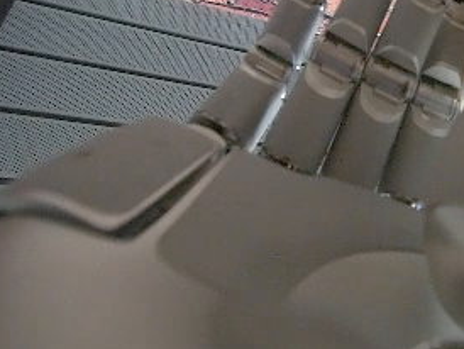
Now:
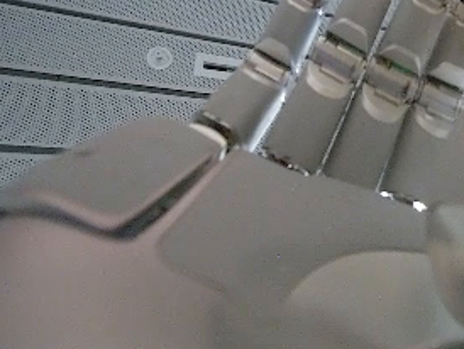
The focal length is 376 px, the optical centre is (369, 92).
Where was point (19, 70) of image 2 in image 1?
[11, 178]
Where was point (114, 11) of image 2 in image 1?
[114, 114]
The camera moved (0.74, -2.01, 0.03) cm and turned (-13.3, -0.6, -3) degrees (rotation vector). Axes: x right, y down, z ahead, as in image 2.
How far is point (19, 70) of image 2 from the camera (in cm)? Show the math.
In image 1: (11, 178)
Lens distortion: small, but non-square pixels can throw off triangulation
Depth ≈ 106.4 cm
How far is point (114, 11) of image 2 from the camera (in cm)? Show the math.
In image 1: (114, 114)
Lens distortion: small, but non-square pixels can throw off triangulation
Depth ≈ 121.7 cm
